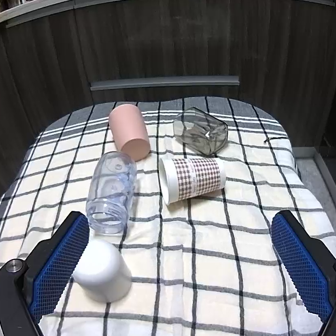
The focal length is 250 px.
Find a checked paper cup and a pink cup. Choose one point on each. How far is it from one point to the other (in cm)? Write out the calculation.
Checked paper cup: pixel (192, 179), depth ≈ 35.9 cm
Pink cup: pixel (130, 133), depth ≈ 45.5 cm
Offset in the image plane ≈ 13.2 cm
Depth offset = 45.5 - 35.9 = 9.6 cm
Total distance = √(offset in the image plane² + depth offset²) = √(13.2² + 9.6²) = 16.3 cm
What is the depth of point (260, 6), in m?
0.72
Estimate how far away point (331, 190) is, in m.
0.92
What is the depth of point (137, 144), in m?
0.45
